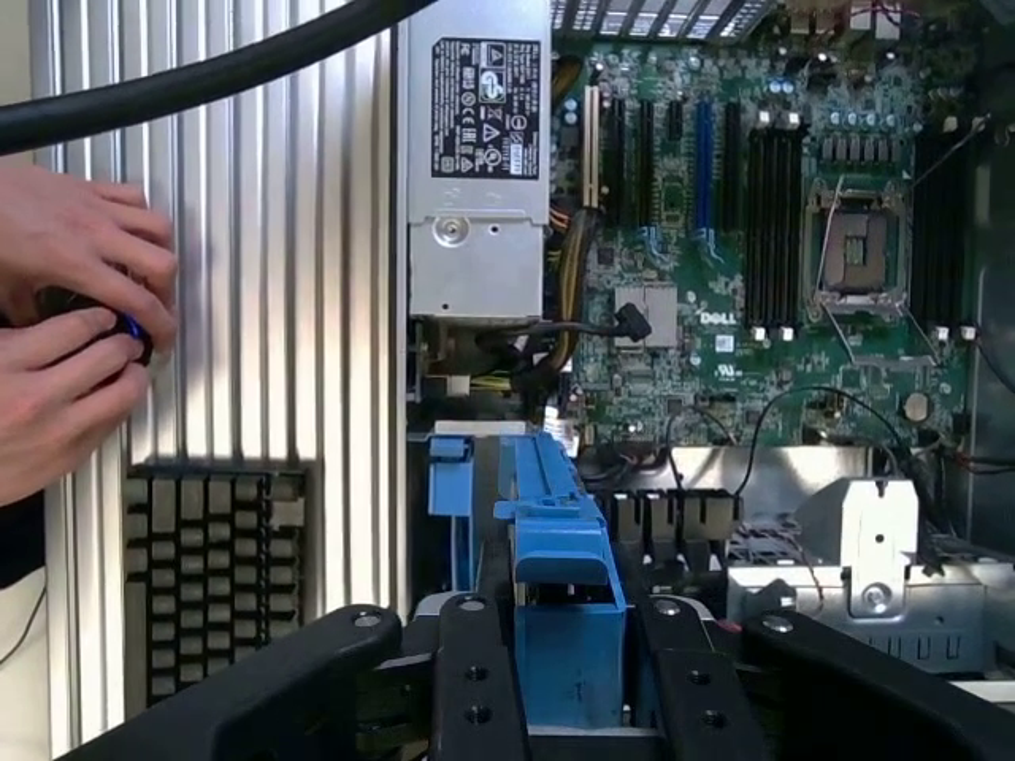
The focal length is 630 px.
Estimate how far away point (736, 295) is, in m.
0.45
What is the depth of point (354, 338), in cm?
45.9
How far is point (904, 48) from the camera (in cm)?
44.7
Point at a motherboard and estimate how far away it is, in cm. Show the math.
Pixel: (781, 237)
Endpoints: (764, 45), (764, 405)
Size in pixels = 405 − 45 = 360 px
Actual size ≈ 25.8 cm
Depth = focal length × actual size ÷ size in pixels = 630 × 25.8 ÷ 360 = 45.1 cm
